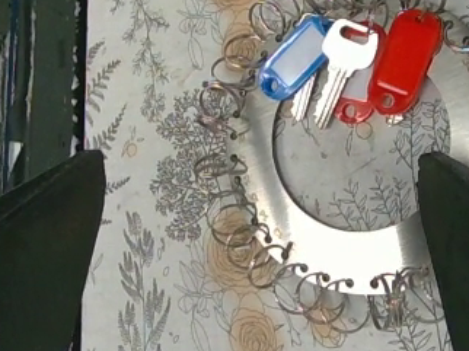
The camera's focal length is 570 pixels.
If this photo were flipped top to bottom, would the blue key @ [297, 58] appear to the left or right of the red key @ [414, 38]?
Left

One statement says the red key @ [414, 38] is right of the image centre; another says it is left. Which should be rejected, the second or the first?
The second

Of right or left, which half of the picture contains the silver key @ [350, 56]?
Right

